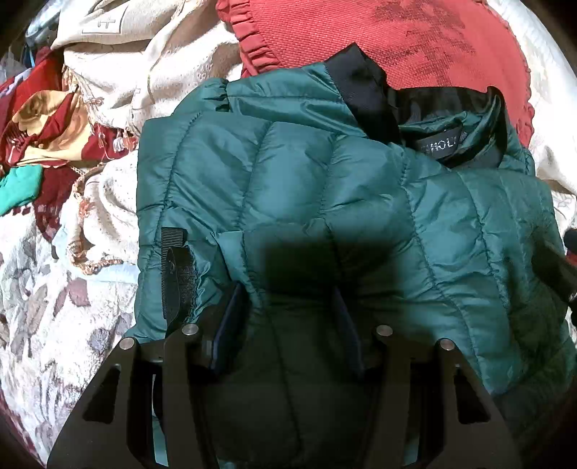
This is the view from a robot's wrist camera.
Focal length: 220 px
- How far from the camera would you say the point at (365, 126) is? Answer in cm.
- 13 centimeters
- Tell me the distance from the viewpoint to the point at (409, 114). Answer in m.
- 0.12 meters
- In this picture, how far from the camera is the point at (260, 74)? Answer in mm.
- 131 millimeters
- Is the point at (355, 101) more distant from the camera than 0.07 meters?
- Yes
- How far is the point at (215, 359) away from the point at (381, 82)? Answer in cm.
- 18 centimeters
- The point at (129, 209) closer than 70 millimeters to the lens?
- No
